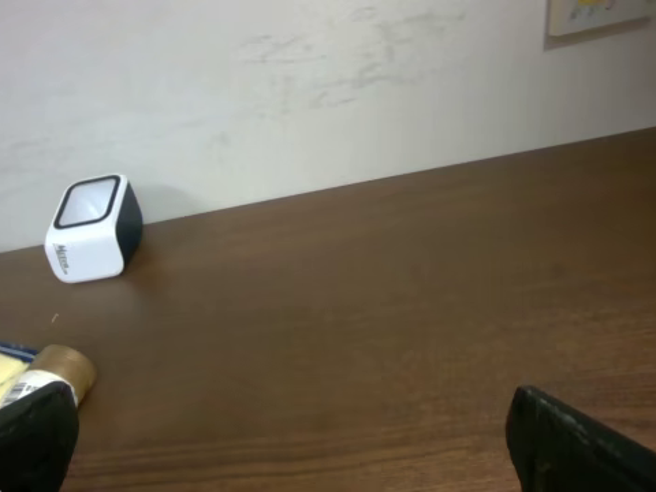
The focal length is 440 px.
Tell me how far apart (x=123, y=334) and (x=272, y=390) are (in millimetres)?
178

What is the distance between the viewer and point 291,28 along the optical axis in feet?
1.709

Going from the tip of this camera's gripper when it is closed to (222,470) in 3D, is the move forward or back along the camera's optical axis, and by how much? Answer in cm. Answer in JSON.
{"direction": "forward", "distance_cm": 17.9}

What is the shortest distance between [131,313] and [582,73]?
60.7 centimetres

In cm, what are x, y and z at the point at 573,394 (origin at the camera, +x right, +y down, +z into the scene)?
(15.2, 9.3, 28.9)

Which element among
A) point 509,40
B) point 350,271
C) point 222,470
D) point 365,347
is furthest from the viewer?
point 509,40

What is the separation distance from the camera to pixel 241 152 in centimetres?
59.2

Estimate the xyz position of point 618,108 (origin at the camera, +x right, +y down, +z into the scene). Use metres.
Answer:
(0.376, -0.179, 0.606)

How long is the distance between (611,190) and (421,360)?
12.88 inches

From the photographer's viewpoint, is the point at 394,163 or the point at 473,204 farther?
the point at 394,163

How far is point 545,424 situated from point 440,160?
57.0cm

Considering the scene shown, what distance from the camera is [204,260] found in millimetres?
507

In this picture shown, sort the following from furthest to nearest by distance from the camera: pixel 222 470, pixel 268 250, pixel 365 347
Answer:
pixel 268 250 > pixel 365 347 > pixel 222 470

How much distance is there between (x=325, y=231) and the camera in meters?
0.521

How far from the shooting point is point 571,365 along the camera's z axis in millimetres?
308

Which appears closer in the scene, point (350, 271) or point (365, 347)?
point (365, 347)

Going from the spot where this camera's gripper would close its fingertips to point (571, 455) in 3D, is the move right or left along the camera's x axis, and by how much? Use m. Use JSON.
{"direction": "right", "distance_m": 0.049}

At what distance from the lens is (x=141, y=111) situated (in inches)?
21.74

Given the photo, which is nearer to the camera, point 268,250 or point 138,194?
point 268,250

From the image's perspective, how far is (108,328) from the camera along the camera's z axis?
1.378ft

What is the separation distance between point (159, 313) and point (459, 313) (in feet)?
0.924

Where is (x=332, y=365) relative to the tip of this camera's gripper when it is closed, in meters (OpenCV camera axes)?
(0.011, 0.056, 0.243)

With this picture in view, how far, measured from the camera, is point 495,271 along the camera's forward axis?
0.409 m

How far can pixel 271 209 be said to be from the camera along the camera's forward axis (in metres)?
0.599

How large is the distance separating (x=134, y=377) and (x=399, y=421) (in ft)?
0.712

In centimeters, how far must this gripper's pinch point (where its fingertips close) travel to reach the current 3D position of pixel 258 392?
24.6

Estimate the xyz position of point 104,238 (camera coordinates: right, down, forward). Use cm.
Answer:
(-25.4, -0.8, 48.3)
